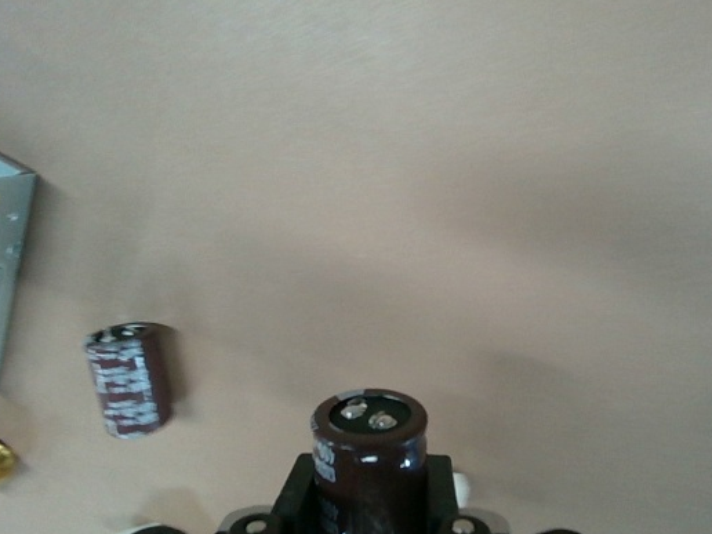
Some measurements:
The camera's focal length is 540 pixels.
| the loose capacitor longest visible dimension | 5.1 cm |
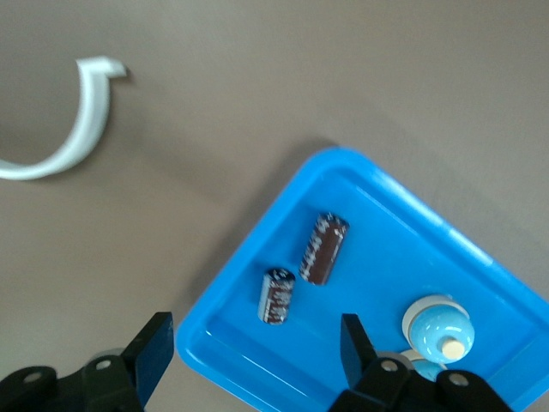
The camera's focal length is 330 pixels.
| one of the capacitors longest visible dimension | 5.3 cm |
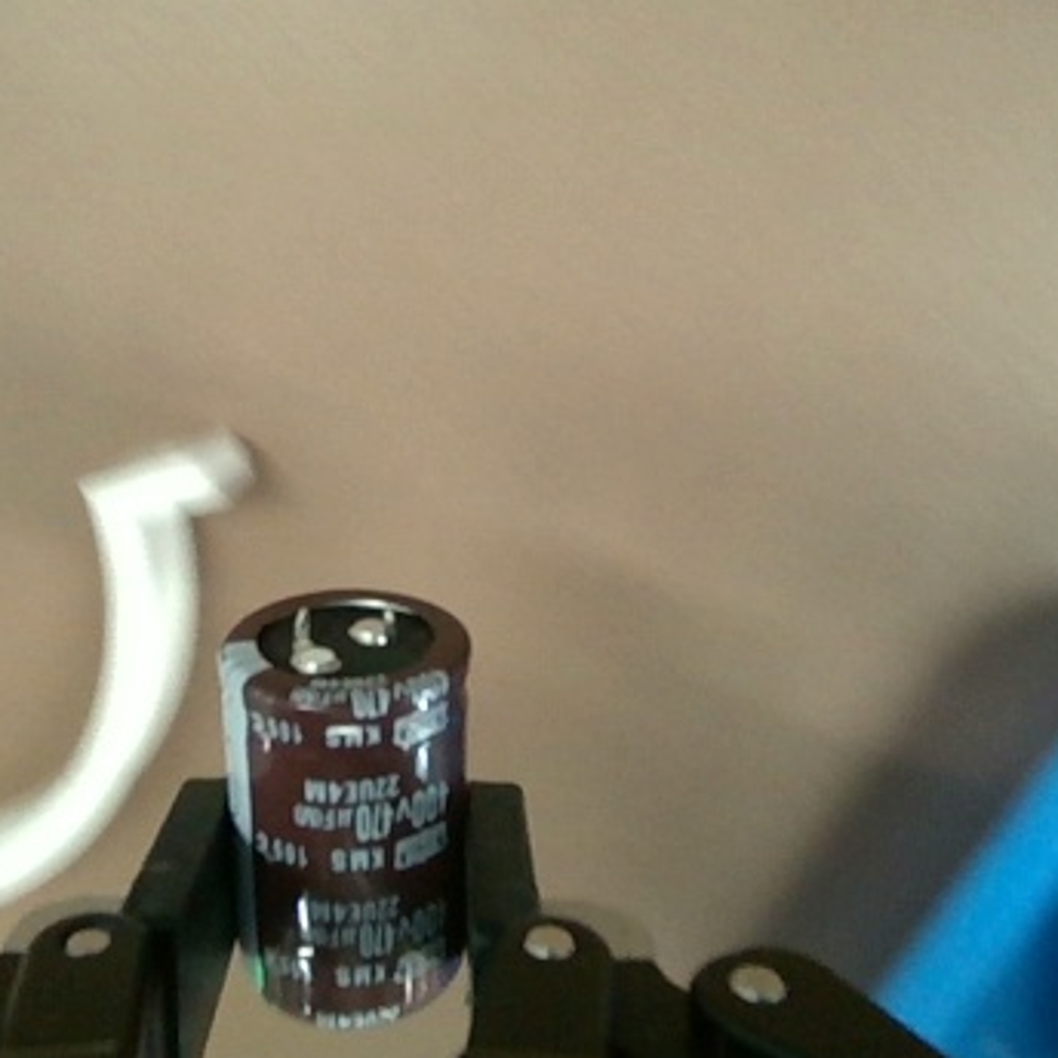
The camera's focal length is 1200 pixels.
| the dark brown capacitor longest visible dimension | 5.4 cm |
